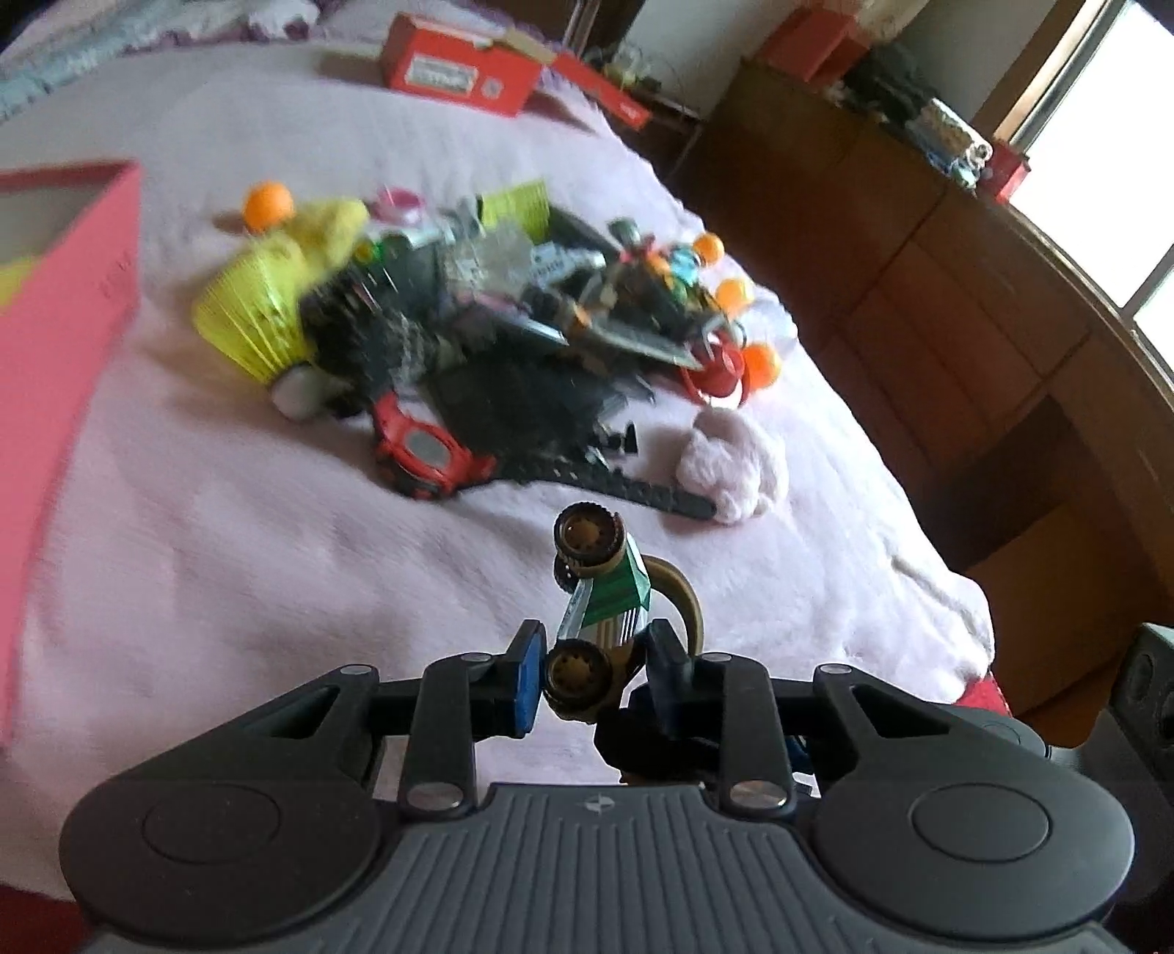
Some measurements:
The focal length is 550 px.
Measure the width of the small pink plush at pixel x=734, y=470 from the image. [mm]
Looks like 70 millimetres.
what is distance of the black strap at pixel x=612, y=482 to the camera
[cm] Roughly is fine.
I'd say 29 centimetres.
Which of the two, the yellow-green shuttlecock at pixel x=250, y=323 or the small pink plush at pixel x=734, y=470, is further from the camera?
Looks like the small pink plush.
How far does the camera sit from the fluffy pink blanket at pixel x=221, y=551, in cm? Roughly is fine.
About 19 centimetres from the camera.
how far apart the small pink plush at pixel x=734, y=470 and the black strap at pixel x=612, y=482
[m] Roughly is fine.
roughly 0.08 metres
